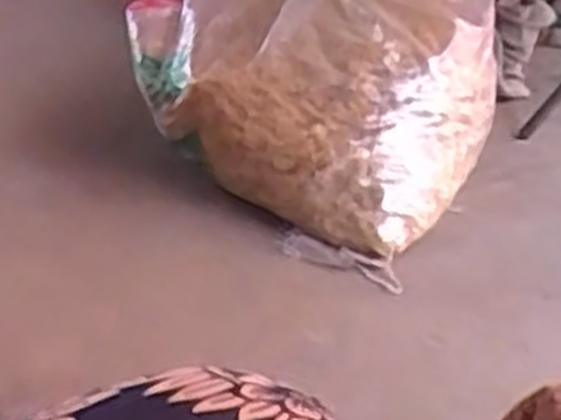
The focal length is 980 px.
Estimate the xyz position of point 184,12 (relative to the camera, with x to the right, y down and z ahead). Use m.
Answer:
(-0.132, -0.273, 1.348)

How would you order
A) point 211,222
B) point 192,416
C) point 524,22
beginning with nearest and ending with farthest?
1. point 192,416
2. point 211,222
3. point 524,22

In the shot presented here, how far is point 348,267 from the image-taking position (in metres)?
1.098

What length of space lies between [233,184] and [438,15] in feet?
1.109

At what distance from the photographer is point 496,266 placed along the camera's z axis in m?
1.136

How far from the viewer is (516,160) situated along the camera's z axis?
1.358m

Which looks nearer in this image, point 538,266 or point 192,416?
point 192,416

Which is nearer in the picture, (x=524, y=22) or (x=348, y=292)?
(x=348, y=292)

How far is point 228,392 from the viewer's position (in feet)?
1.001

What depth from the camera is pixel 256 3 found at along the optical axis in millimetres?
1353

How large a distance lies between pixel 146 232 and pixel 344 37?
348 millimetres

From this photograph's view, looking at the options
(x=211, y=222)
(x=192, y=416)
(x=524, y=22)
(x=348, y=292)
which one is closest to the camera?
(x=192, y=416)

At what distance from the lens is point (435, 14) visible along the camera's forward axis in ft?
4.075

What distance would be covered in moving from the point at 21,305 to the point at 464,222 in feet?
1.772

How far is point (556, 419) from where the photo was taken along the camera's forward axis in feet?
0.994

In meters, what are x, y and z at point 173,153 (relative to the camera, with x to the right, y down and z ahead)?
(-0.143, -0.075, 1.304)

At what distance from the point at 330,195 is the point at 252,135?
12.2 cm

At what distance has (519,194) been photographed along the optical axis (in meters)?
1.275

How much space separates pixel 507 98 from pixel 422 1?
33.8 cm

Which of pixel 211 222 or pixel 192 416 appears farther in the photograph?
pixel 211 222

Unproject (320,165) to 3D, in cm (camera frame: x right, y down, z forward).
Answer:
(4.6, -5.2, 113.4)

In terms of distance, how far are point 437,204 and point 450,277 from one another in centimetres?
8.6

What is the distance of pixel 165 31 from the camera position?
136.1 centimetres
